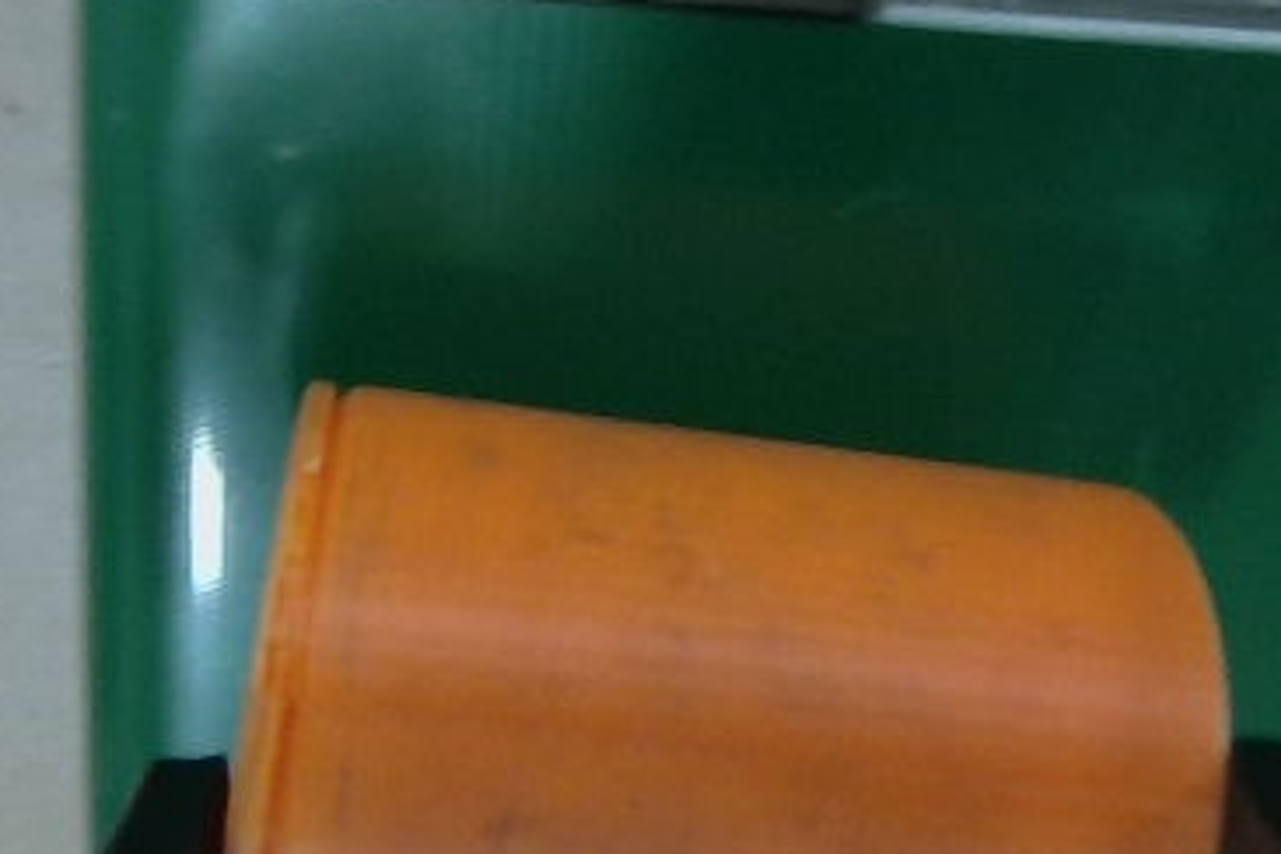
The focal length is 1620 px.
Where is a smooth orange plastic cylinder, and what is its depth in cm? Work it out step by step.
Position in the image: (607, 684)
Opposite edges: (265, 642), (1223, 768)
Size in pixels = √((1223 − 265)² + (768 − 642)²) = 966 px
Real size ≈ 8.4 cm
Depth = focal length × real size ÷ size in pixels = 1620 × 8.4 ÷ 966 = 14.1 cm
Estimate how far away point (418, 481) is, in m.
0.15
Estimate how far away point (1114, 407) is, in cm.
17.6
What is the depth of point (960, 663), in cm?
14.3
